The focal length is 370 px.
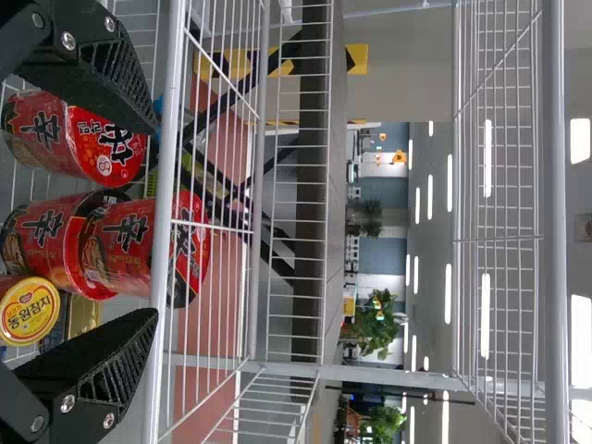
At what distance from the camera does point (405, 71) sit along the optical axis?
1.607 metres

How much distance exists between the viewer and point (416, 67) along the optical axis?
157.4 cm

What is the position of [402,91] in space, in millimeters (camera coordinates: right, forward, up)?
(511, 1810, 644)

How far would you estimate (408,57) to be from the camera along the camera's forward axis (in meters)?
1.518

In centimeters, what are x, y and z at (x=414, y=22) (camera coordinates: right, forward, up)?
(47.7, 150.7, 82.5)

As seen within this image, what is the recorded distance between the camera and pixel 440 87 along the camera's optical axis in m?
1.759

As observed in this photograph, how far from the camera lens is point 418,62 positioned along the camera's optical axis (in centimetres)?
151.9

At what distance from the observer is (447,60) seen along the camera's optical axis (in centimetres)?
149.6

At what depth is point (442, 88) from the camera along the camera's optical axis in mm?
1771

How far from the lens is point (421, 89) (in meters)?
1.790

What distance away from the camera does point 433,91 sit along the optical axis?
1.798 metres
